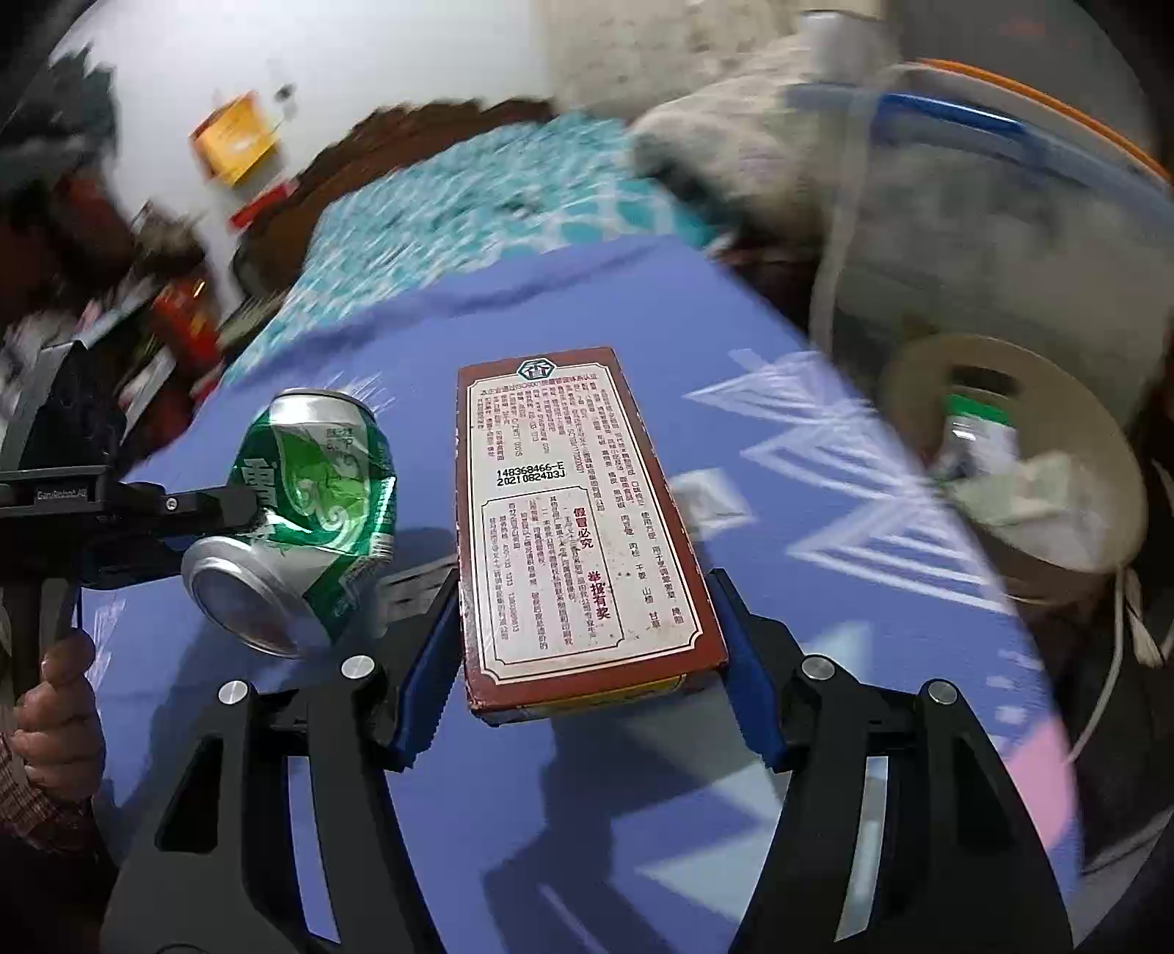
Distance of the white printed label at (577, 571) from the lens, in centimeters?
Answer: 10.0 centimeters
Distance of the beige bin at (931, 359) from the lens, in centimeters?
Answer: 25.7 centimeters
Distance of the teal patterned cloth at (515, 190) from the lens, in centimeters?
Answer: 100.3 centimeters
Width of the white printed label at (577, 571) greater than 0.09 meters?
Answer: no
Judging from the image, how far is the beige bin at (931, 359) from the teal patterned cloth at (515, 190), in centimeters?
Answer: 108.3 centimeters
